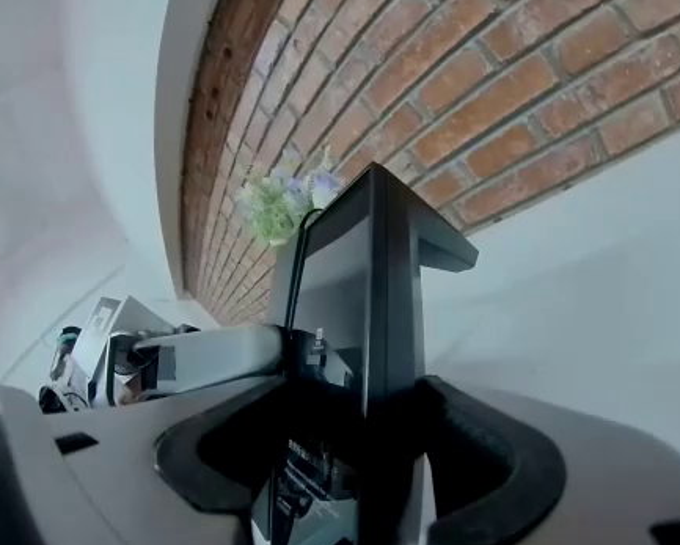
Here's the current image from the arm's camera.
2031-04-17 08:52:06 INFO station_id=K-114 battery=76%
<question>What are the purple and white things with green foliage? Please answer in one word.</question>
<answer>Flowers</answer>
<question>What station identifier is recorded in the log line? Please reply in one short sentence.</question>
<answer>The recorded station identifier is K-114.</answer>
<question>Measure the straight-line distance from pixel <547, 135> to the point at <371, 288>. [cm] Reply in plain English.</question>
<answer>I get 34.8 cm.</answer>
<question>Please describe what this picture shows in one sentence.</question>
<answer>A wide-angle view from a gripper shows a dark, box-like object between its black fingers, with a brick wall, pale surfaces, a bunch of flowers and some assorted items beyond it.</answer>
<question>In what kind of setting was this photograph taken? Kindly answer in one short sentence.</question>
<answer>It appears to be an indoor space with a brick wall and pale surfaces.</answer>
